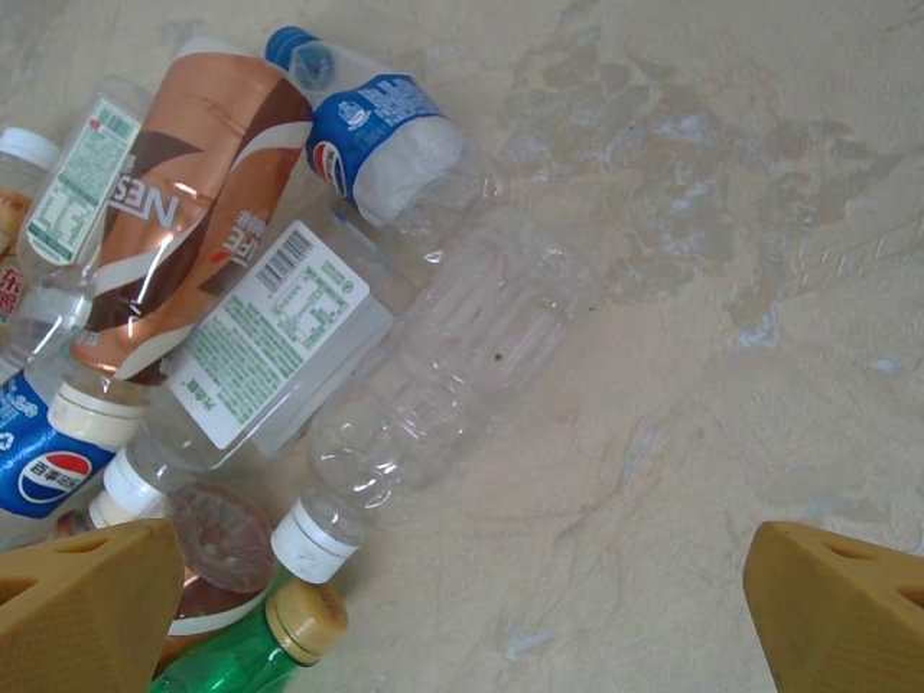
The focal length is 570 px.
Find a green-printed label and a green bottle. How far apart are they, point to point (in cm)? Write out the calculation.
Green-printed label: at (68, 208), depth ≈ 25.6 cm
Green bottle: at (251, 657), depth ≈ 21.2 cm
Offset in the image plane ≈ 20.5 cm
Depth offset = 25.6 - 21.2 = 4.4 cm
Total distance = √(offset in the image plane² + depth offset²) = √(20.5² + 4.4²) = 21.0 cm
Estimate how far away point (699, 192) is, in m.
0.256
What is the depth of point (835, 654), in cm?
7.2
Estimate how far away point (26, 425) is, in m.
0.237
